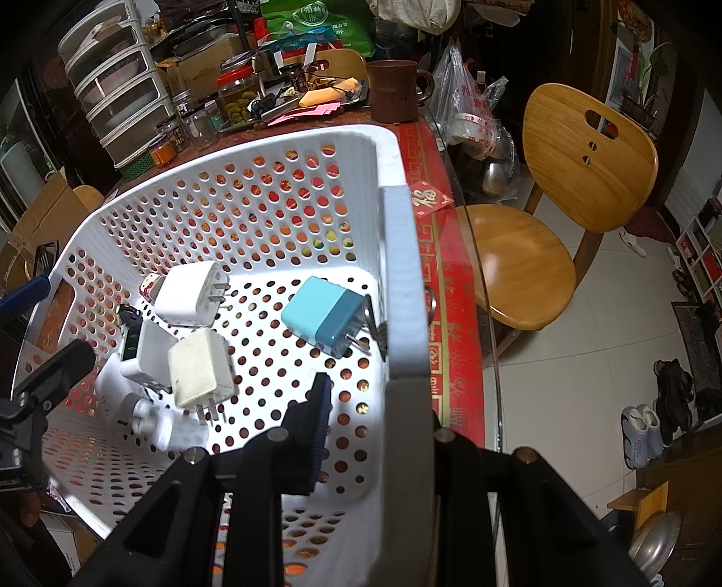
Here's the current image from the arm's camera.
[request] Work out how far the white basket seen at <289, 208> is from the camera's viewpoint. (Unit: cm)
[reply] 19.3cm.
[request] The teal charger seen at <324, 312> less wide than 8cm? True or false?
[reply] True.
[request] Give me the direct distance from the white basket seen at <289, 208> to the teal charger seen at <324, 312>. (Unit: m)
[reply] 0.082m.
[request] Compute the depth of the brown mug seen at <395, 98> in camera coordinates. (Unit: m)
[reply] 0.374m.
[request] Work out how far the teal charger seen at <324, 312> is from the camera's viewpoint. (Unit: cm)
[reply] 18.6cm.
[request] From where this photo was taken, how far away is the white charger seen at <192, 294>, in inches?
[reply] 8.0in.
